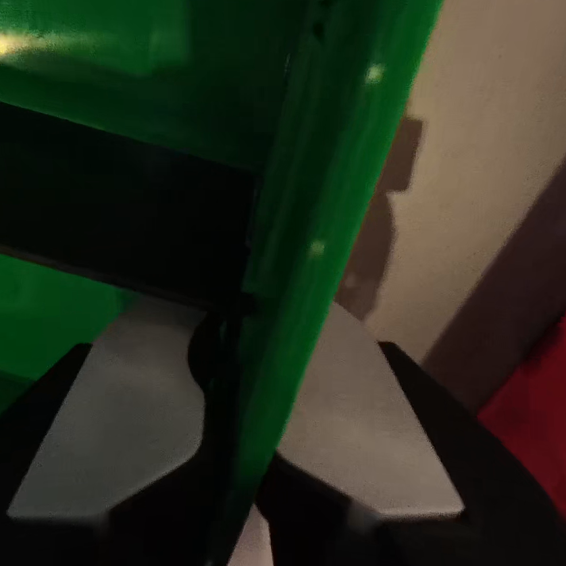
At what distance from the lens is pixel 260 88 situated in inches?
5.24

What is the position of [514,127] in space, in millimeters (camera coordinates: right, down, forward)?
(64, -43, 137)

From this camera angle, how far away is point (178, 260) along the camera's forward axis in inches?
3.86

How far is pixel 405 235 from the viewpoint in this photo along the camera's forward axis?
15.6 centimetres

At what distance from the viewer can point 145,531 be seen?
0.065 m

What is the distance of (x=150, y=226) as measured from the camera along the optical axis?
10.6 cm

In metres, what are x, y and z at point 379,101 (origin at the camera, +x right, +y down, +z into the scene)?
(0.010, -0.019, 0.051)

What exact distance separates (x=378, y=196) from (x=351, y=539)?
0.109m

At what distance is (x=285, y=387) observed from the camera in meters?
0.066

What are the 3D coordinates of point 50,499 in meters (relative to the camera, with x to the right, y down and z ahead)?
(-0.033, 0.031, 0.063)

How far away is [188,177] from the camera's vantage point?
0.429 ft

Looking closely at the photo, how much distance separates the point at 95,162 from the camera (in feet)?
0.405

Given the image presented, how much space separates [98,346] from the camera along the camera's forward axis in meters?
0.092
